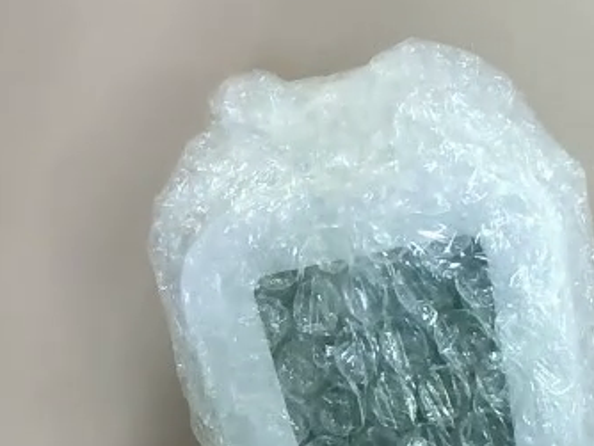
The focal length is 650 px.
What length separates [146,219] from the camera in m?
0.167

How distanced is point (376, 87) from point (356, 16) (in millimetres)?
53

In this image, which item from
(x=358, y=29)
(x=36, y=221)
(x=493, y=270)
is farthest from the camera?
(x=36, y=221)

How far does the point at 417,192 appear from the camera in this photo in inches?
3.90

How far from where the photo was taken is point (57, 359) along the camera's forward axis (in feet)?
0.582

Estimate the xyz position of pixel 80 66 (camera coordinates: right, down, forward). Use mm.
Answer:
(-58, -42, 163)

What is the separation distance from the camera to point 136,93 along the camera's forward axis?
0.162m

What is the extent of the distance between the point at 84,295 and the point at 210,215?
8.5 centimetres

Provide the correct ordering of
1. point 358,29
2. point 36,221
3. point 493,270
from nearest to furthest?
point 493,270 → point 358,29 → point 36,221

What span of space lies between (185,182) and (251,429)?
44mm

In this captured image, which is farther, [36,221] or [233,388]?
[36,221]

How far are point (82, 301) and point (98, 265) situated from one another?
1.2cm

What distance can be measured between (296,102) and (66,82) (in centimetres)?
8.5

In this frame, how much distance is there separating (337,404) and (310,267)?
0.079 ft

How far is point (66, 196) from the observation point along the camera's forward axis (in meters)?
0.169

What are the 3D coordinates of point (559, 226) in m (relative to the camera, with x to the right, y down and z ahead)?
(0.043, 0.000, 0.099)

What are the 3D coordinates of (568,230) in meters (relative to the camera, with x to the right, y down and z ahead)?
(0.045, 0.001, 0.100)

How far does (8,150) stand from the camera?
17.0 centimetres

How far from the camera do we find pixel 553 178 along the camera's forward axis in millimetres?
100

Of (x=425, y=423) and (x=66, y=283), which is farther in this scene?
(x=66, y=283)

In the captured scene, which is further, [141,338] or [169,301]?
[141,338]

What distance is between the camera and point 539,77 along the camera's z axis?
0.481 ft

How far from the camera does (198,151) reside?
11.3cm
